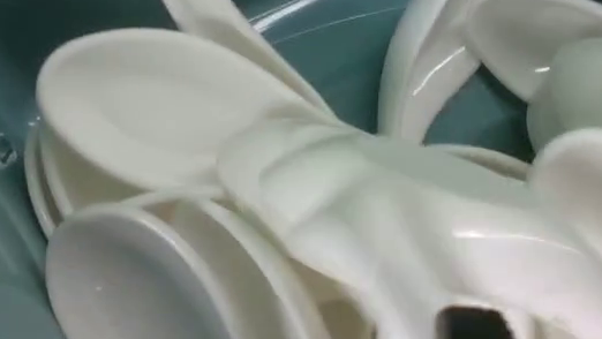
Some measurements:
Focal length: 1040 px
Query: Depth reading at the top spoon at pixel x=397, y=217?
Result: 7.7 in
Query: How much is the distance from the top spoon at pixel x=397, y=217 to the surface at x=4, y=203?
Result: 3.7 in
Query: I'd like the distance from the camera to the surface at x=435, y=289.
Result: 7.5 in
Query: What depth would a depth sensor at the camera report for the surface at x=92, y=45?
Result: 9.7 in
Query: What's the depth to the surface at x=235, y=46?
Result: 10.0 in
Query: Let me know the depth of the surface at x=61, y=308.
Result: 9.1 in
